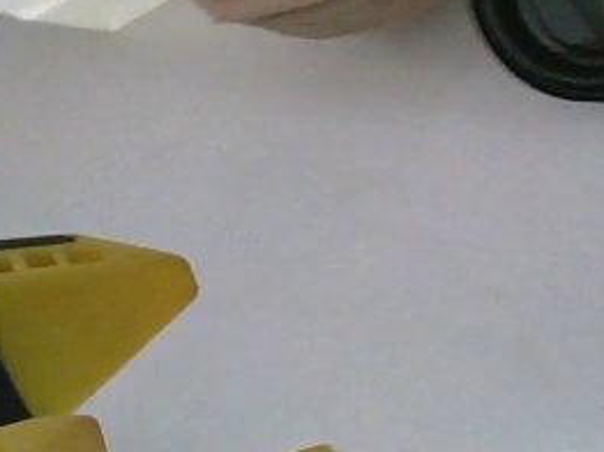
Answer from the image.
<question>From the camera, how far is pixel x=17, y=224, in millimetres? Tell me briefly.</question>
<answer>The distance between the lens and pixel x=17, y=224 is 580 millimetres.</answer>
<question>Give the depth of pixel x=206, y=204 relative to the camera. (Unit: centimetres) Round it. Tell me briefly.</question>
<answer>The estimated depth of pixel x=206, y=204 from the camera is 48 centimetres.</answer>
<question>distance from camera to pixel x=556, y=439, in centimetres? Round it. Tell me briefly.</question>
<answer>In camera coordinates, pixel x=556, y=439 has a depth of 35 centimetres.</answer>
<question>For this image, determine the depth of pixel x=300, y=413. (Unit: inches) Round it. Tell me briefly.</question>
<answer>Pixel x=300, y=413 sits 17 inches from the camera.</answer>
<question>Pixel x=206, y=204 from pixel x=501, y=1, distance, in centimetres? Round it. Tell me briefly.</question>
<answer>Straight-line distance, pixel x=206, y=204 to pixel x=501, y=1: 21 centimetres.</answer>
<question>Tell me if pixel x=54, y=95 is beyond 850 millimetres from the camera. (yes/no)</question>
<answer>No</answer>
